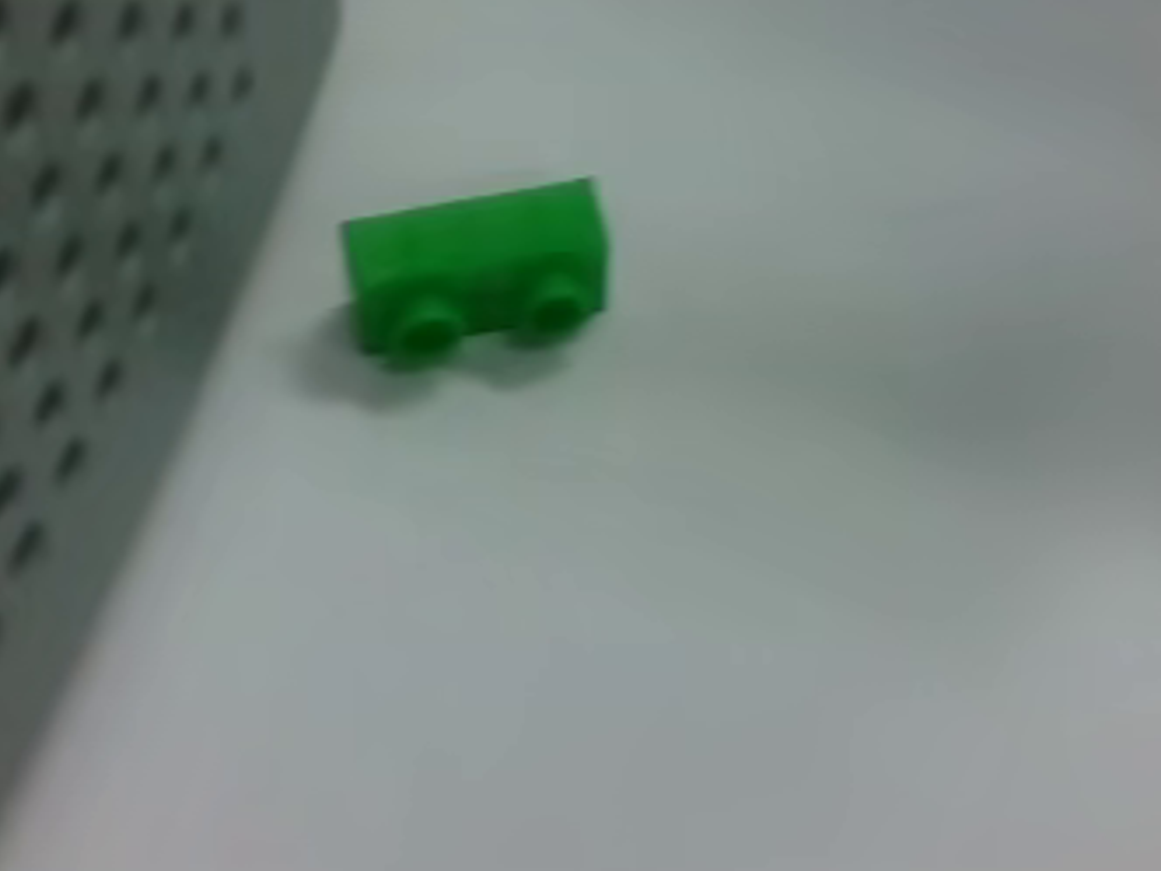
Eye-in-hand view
Width of the green block located at (477, 271) greater than 30 millimetres? Return a boolean.

false

Compute the depth of the green block located at (477, 271) in camera coordinates. In millimeters, please. Number only.

252

Give me the longest visible dimension of the green block located at (477, 271). In millimeters, please. Number only.

31

